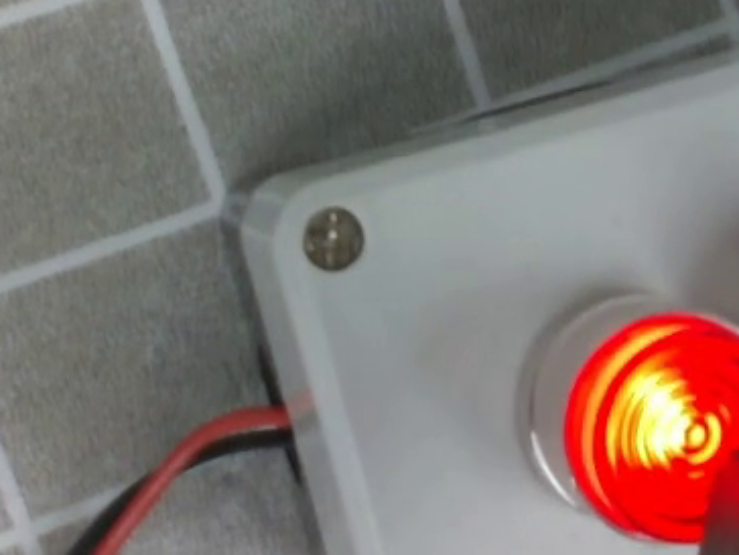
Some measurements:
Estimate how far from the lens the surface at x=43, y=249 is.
19.3 cm

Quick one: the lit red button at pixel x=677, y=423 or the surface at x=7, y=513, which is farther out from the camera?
The surface at x=7, y=513

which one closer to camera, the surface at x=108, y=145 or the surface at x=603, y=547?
The surface at x=603, y=547

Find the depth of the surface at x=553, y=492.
14.4 cm

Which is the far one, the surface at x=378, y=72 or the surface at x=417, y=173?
The surface at x=378, y=72

